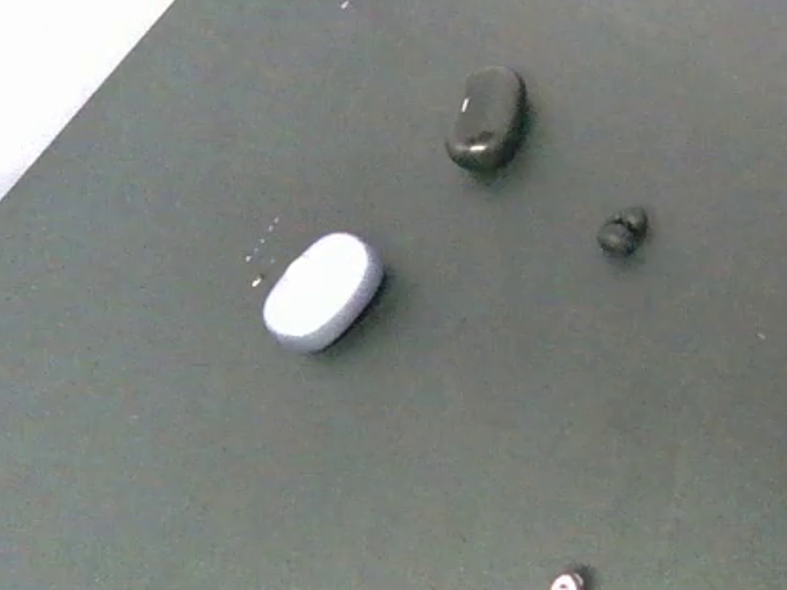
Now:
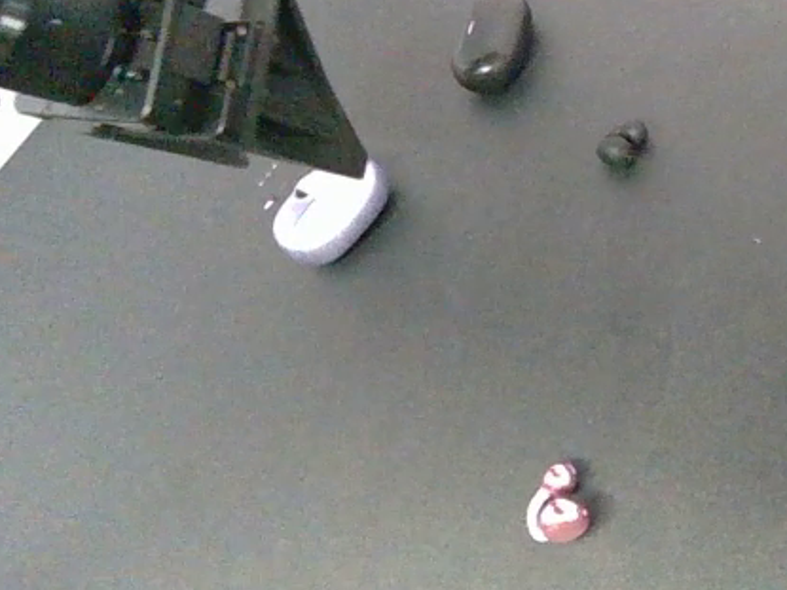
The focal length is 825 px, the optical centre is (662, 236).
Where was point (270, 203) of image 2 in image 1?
[258, 281]
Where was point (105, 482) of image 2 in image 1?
[83, 585]
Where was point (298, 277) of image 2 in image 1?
[287, 365]
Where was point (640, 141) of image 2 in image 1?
[640, 228]
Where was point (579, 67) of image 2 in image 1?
[574, 147]
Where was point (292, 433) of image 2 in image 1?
[284, 534]
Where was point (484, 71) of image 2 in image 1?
[479, 149]
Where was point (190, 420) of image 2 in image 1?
[174, 518]
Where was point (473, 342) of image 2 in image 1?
[471, 439]
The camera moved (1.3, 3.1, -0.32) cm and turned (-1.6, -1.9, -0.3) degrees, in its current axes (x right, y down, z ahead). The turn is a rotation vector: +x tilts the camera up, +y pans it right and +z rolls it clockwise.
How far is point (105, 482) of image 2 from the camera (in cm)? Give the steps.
Match in image 1: (83, 585)
Lens distortion: too large to triangulate
Estimated depth ≈ 39.1 cm
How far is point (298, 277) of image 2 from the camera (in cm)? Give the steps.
Match in image 1: (287, 365)
Lens distortion: small
Corrected for the turn = (287, 365) rotated by (1.6, 1.9, 0.3) degrees = (320, 338)
Parallax in y = 338 - 277 = 61 px
Pixels from centre = 338 - 236 = 102 px
Depth = (focal length · move down - pixels from centre · move ahead) / parallax = (825 · 3.1 - 102 · (-0.32)) / 61 = (2557.5 - (-32.64)) / 61 = 2590.14 / 61 = 42.5 cm
